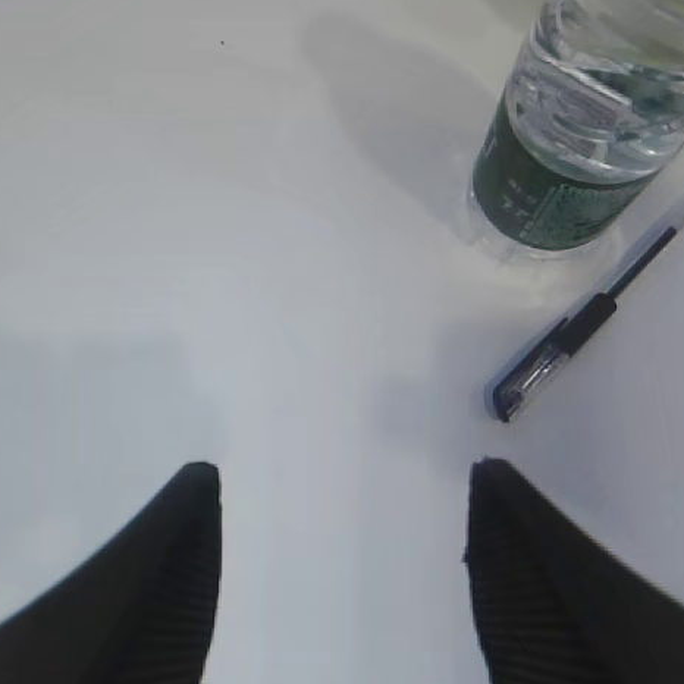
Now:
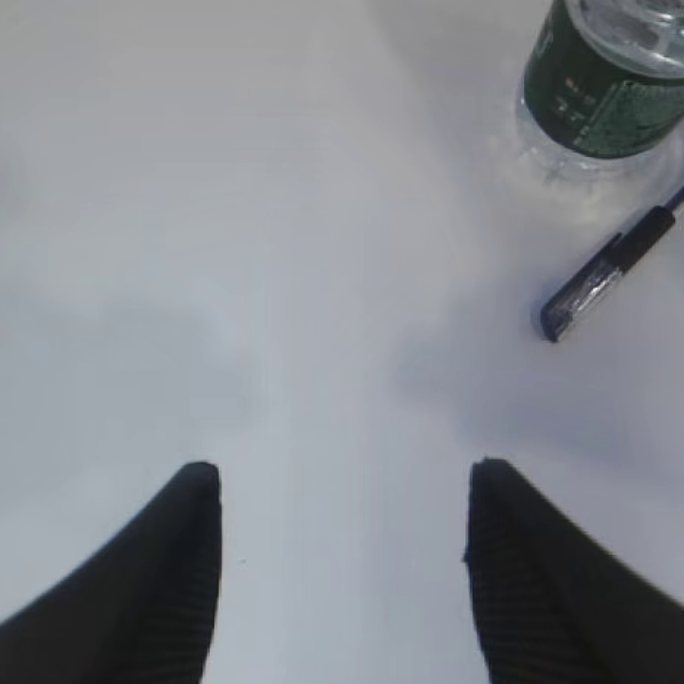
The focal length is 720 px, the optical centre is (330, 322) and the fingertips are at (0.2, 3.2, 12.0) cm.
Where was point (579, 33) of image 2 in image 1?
[520, 141]
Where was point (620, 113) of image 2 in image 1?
[559, 212]
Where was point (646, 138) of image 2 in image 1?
[585, 233]
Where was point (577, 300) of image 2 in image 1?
[527, 381]
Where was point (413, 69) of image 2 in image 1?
[370, 162]
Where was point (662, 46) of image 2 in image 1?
[600, 155]
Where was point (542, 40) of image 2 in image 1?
[488, 144]
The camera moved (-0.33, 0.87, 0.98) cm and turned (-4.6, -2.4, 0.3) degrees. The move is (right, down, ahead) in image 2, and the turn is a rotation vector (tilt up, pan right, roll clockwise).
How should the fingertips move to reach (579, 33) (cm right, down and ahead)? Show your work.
Same point in image 1: (520, 141)
Lens distortion: small
With the camera's turn undone = (520, 141) rotated by (4.6, 2.4, -0.3) degrees = (557, 74)
Parallax in y = 74 − 33 = 41 px
Pixels from centre = 74 − 322 = -248 px
Depth = (focal length × move down − pixels from centre × move ahead) ÷ parallax = (720 × 0.87 − (-248) × 0.98) ÷ 41 = (626.4 − (-243.04)) ÷ 41 = 869.44 ÷ 41 = 21.2 cm
Right of the camera ≈ 7.2 cm
Down from the camera ≈ -8.4 cm
From the fingertips = (right, down, depth) − fingertips = (7.2, -8.4, 21.2) − (0.2, 3.2, 12.0) = (7.0, -11.6, 9.2) cm
Between the fingers? no
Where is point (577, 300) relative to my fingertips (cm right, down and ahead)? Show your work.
Same point in image 1: (527, 381)
Lens distortion: small
With the camera's turn undone = (527, 381) rotated by (4.6, 2.4, -0.3) degrees = (559, 322)
Parallax in y = 322 − 300 = 22 px
Pixels from centre = 322 − 322 = 0 px
Depth = (focal length × move down − pixels from centre × move ahead) ÷ parallax = (720 × 0.87 − 0 × 0.98) ÷ 22 = (626.4 − 0) ÷ 22 = 626.4 ÷ 22 = 28.5 cm
Right of the camera = (x − centre x) × depth ÷ focal length = (577 − 330) × 28.5 ÷ 720 = 9.8 cm
Down from the camera = (y − centre y) × depth ÷ focal length = (300 − 322) × 28.5 ÷ 720 = -0.9 cm
From the fingertips = (right, down, depth) − fingertips = (9.8, -0.9, 28.5) − (0.2, 3.2, 12.0) = (9.6, -4.1, 16.5) cm
Between the fingers? no
